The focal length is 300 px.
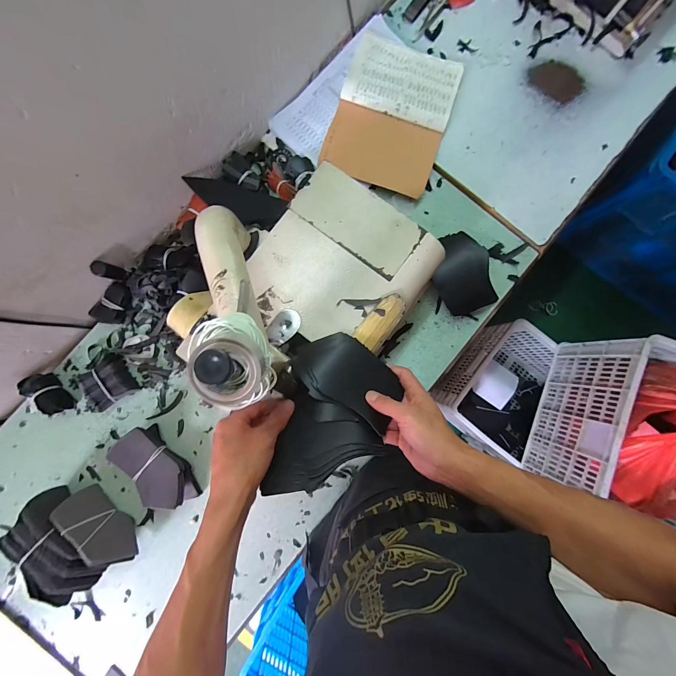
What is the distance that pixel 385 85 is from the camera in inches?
21.40

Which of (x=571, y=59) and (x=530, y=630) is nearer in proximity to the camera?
(x=530, y=630)

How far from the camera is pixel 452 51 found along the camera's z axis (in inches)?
22.51

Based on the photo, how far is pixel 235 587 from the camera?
19.73 inches

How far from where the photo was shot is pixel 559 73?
574 mm

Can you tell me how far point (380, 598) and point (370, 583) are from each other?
20 millimetres

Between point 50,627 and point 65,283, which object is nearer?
point 65,283

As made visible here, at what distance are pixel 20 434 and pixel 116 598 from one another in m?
0.32

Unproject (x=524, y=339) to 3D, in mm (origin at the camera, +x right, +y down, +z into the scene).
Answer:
(677, 5, 1091)

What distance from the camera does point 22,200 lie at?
0.33 meters

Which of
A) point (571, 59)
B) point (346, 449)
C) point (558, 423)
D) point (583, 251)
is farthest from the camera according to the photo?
point (583, 251)

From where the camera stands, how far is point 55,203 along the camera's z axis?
1.178ft

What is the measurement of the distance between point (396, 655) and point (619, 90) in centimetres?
92.9

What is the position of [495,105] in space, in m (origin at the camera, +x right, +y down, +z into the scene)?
(0.298, -0.441, 0.570)

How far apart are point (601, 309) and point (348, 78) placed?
4.666 feet

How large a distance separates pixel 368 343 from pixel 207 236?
23.2cm

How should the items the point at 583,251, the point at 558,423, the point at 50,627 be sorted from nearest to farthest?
the point at 50,627, the point at 558,423, the point at 583,251

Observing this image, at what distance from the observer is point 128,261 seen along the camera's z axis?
512 mm

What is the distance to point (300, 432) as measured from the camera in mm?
381

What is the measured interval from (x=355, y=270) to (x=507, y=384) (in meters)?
1.05

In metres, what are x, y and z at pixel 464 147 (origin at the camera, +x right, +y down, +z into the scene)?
(0.239, -0.360, 0.569)

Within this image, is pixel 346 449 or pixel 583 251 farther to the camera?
pixel 583 251

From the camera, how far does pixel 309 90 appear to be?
0.56m
